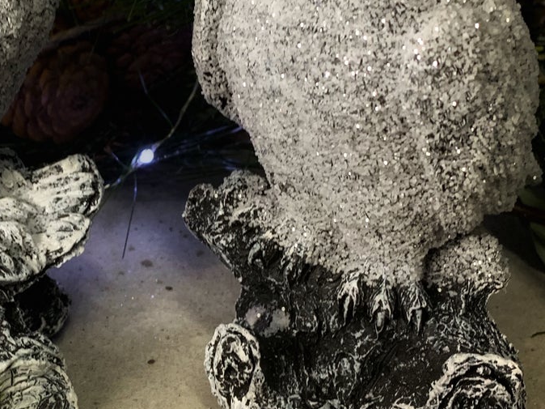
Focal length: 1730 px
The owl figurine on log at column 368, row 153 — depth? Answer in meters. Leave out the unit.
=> 0.404
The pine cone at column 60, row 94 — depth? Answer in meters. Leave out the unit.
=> 0.495
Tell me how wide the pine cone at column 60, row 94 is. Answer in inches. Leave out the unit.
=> 1.3
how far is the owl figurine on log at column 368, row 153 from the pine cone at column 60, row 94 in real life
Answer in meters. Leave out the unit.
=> 0.119
